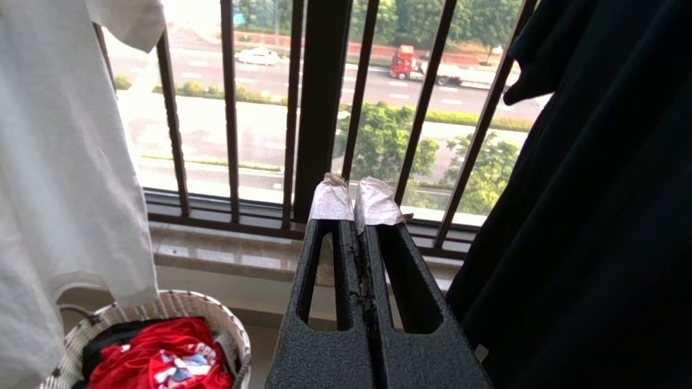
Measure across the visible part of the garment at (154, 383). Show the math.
Actual size ≈ 25.6 cm
Edge pixels: (88, 383), (231, 383)
Size in pixels = 231 − 88 = 143 px
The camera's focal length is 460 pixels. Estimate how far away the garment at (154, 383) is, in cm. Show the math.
Distance = focal length × actual size ÷ size in pixels = 460 × 25.6 ÷ 143 = 82.3 cm
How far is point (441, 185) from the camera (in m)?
1.032
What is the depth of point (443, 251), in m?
1.162
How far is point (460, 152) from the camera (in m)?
0.958
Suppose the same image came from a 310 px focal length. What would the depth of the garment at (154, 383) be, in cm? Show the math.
Distance = focal length × actual size ÷ size in pixels = 310 × 25.6 ÷ 143 = 55.5 cm
